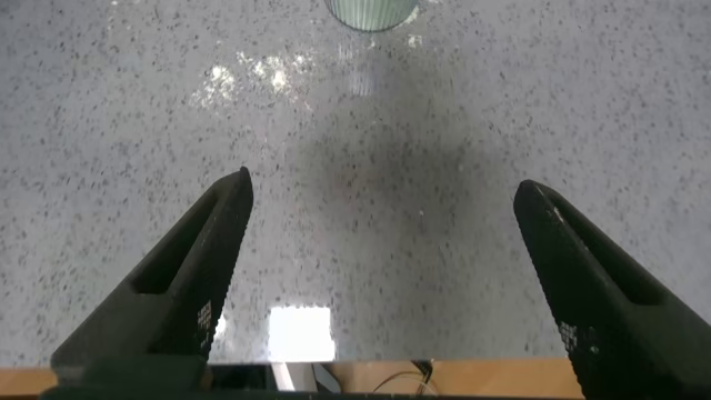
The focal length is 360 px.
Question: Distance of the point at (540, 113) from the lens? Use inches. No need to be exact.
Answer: Around 10 inches.

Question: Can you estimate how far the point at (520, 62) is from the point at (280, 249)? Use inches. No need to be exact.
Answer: Around 8 inches.

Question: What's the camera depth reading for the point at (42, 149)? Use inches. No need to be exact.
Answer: Around 10 inches.

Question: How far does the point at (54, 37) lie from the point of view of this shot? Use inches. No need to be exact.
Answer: Around 10 inches.

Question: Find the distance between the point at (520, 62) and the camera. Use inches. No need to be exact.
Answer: Around 10 inches.

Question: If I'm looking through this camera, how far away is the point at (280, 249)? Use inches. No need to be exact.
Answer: Around 10 inches.

